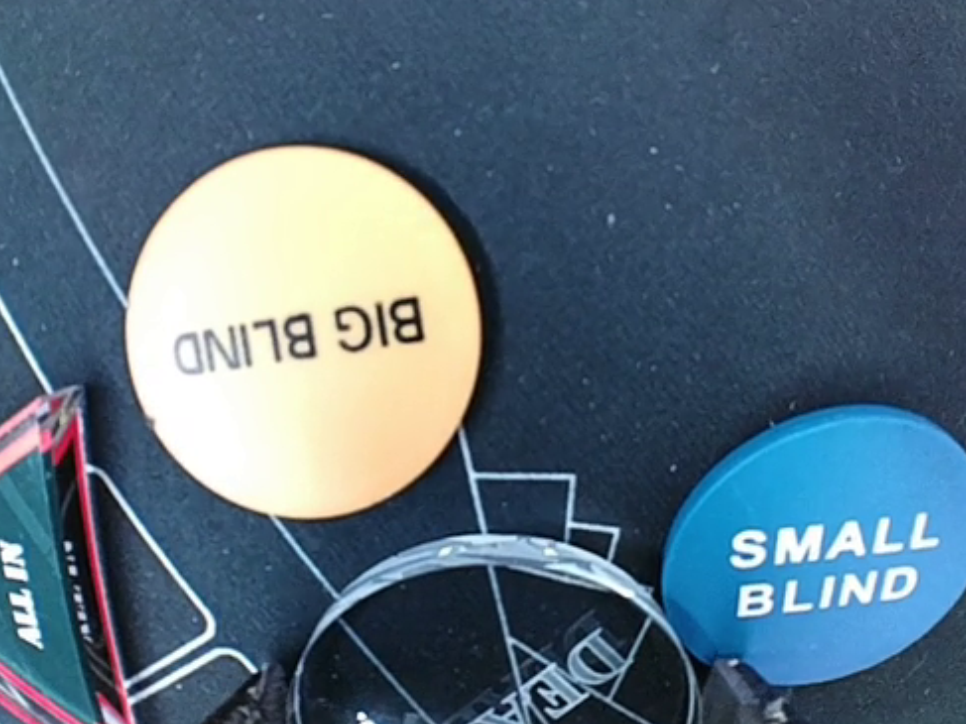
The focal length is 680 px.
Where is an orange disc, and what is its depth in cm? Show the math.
Position in the image: (306, 304)
Edge pixels: (220, 165), (386, 497)
Apparent size = √((386 − 220)² + (497 − 165)²) = 371 px
Real size ≈ 4.9 cm
Depth = focal length × real size ÷ apparent size = 680 × 4.9 ÷ 371 = 9.0 cm
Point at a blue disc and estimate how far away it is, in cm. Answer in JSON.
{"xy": [830, 540], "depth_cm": 8.4}
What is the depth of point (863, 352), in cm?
8.7
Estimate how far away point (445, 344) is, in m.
0.084
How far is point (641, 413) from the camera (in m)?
0.088
